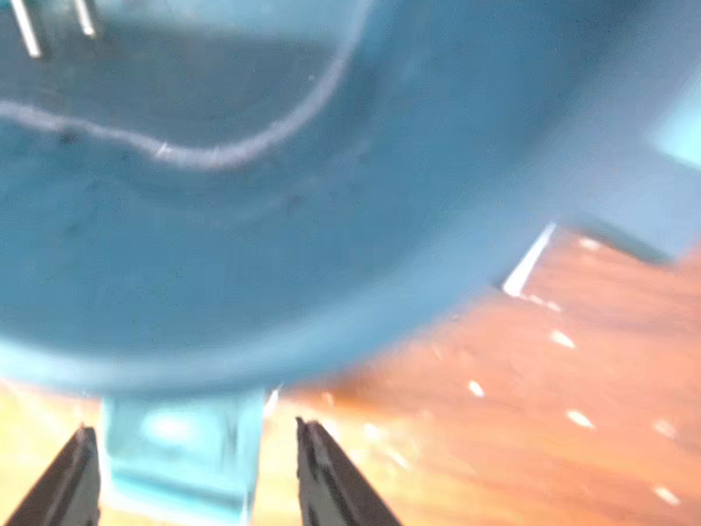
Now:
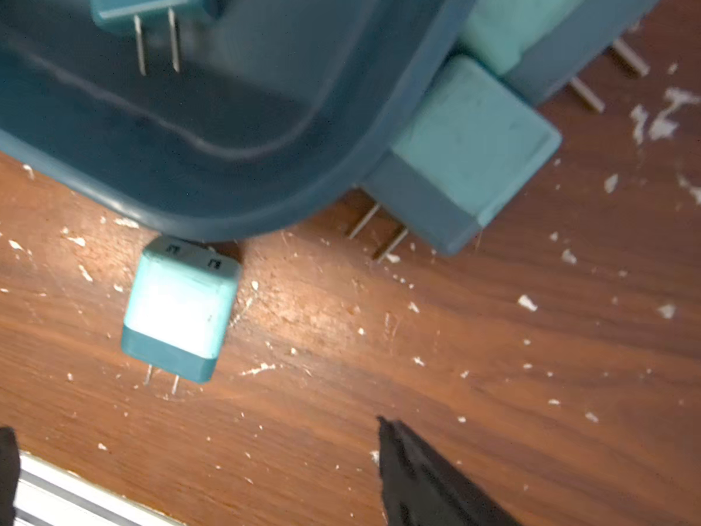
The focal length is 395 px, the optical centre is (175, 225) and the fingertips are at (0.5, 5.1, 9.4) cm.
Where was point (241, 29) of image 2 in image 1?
out of view
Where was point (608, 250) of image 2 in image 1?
out of view
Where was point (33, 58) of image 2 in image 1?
out of view
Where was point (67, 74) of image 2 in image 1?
out of view
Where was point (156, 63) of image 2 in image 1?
[64, 35]
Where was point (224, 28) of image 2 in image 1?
out of view
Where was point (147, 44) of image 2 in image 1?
[38, 5]
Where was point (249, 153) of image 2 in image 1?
[247, 149]
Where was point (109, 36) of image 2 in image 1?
out of view
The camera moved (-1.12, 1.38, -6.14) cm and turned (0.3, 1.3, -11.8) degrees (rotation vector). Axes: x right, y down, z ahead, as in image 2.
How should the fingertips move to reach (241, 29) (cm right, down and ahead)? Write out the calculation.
Match in image 1: out of view, so can't triangulate
Depth by eye ≈ 14.5 cm
Right of the camera ≈ 2.4 cm
Down from the camera ≈ -6.7 cm
Offset = (right, down, depth) - fingertips = (2.4, -6.7, 14.5) - (0.5, 5.1, 9.4) = (1.9, -11.8, 5.1) cm
Would the fingertips close on that exact spot? no
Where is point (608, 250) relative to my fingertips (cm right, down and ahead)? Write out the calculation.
Match in image 1: out of view, so can't triangulate
Depth by eye ≈ 13.9 cm
Right of the camera = (x - centre x) · depth / focal length = (608 - 175) · 13.9 / 395 = 15.2 cm
Down from the camera = (y - centre y) · depth / focal length = (250 - 225) · 13.9 / 395 = 0.9 cm
Offset = (right, down, depth) - fingertips = (15.2, 0.9, 13.9) - (0.5, 5.1, 9.4) = (14.7, -4.2, 4.5) cm
Would the fingertips close on that exact spot? no
